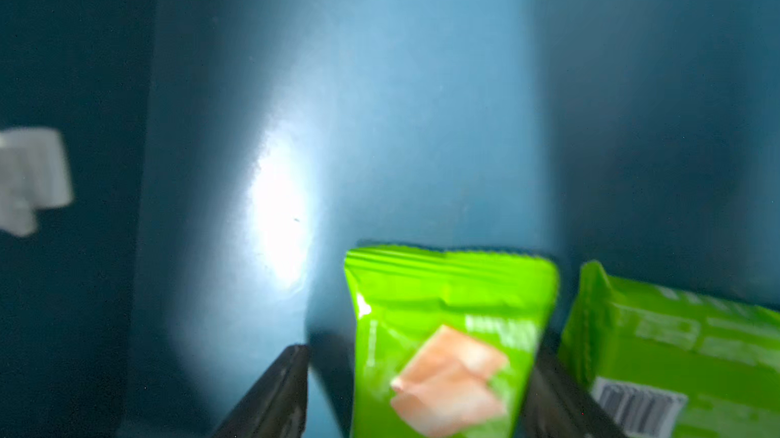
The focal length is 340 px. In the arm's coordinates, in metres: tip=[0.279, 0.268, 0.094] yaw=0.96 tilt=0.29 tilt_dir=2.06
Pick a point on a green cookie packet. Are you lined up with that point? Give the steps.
Green cookie packet: pixel (443, 362)
Where the gripper would land: (408, 368)
Error right in the picture ≈ 0.008 m
Error up in the picture ≈ 0.010 m
Picture right, in the arm's axes = (cos(yaw), sin(yaw)) = (cos(0.96), sin(0.96)) = (0.574, 0.819)
Picture up, in the arm's axes = (-sin(yaw), cos(yaw)) = (-0.819, 0.574)
Move = error right · picture right + error up · picture up = 0.008 · (0.574, 0.819) + 0.010 · (-0.819, 0.574) = (-0.004, 0.012) m
New position = tip + move = (0.279, 0.268) + (-0.004, 0.012) = (0.275, 0.280) m
Distance to move = √((-0.004)² + 0.012²) = 0.013 m
Lined up (within 0.02 m)? 0.013 < 0.02, so yes
